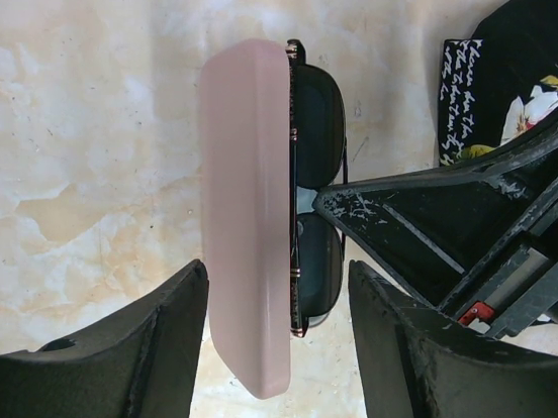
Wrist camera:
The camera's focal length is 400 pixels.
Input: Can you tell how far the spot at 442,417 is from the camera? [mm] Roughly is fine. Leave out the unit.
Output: 64
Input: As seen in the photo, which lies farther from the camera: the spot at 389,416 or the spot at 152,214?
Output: spot at 152,214
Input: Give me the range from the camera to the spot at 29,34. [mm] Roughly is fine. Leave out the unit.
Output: 196
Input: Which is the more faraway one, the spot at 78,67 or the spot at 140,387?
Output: spot at 78,67
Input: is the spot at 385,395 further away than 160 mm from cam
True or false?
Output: false
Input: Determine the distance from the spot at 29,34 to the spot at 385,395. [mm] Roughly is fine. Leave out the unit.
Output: 224
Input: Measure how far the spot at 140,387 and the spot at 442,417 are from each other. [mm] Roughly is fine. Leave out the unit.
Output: 57
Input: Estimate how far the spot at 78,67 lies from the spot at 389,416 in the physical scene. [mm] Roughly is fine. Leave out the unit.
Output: 212
